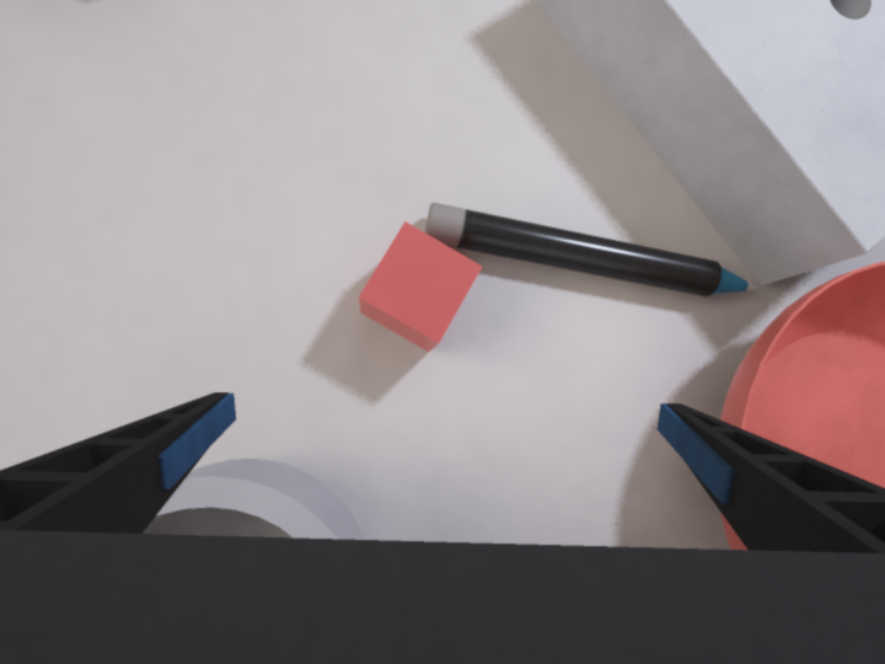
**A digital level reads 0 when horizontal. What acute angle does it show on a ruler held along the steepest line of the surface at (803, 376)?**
0°

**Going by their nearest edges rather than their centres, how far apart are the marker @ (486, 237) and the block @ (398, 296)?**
0.006 m

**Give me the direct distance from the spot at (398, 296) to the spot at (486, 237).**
0.047 m

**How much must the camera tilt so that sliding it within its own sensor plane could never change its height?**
11°

